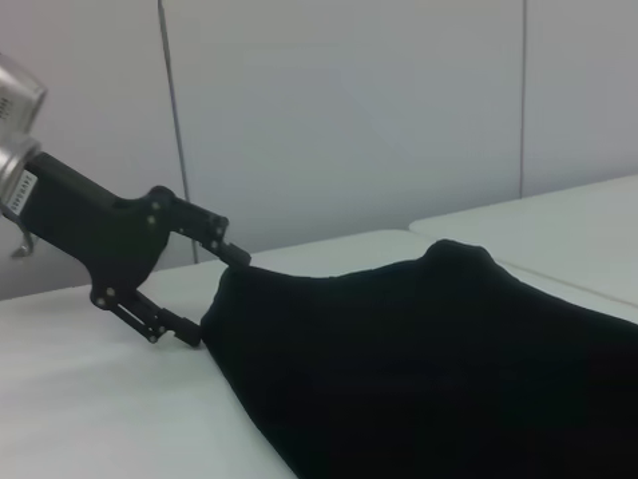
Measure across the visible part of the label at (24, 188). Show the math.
Actual span ≈ 2.6 cm
Endpoints: (12, 210), (32, 174)
Span in pixels = √((32 - 12)² + (210 - 174)²) = 41 px
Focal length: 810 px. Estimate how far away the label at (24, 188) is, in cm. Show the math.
Distance = focal length · actual span / span in pixels = 810 · 2.6 / 41 = 51.4 cm
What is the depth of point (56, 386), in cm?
53.1
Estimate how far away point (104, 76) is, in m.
0.754
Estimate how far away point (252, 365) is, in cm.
52.1
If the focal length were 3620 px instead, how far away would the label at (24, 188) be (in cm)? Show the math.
Distance = focal length · actual span / span in pixels = 3620 · 2.6 / 41 = 229.6 cm
